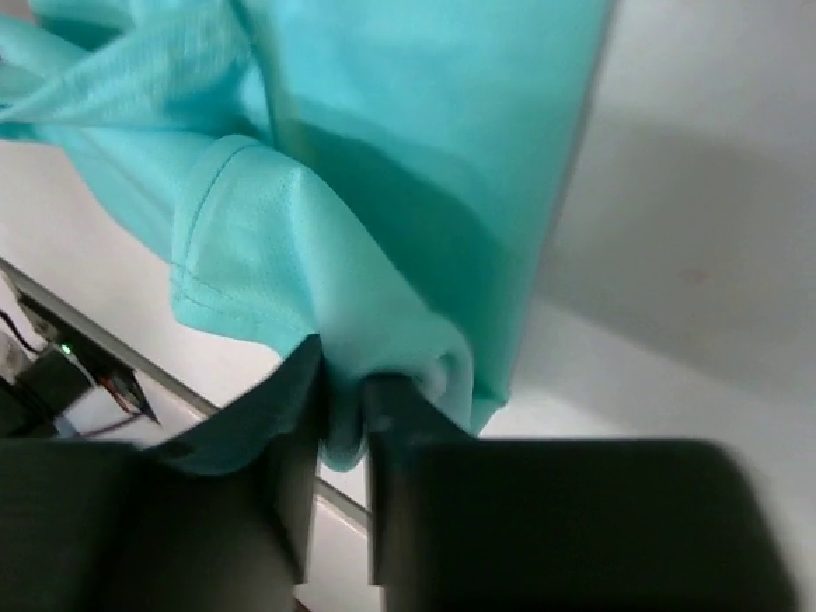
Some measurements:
teleop check: sideways distance from claw to the teal shirt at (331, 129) (centimetres)?
Answer: 0.6 cm left
Robot, how far forward along the tool axis is the teal shirt from your fingertips (centimetres)?
Answer: 7.0 cm
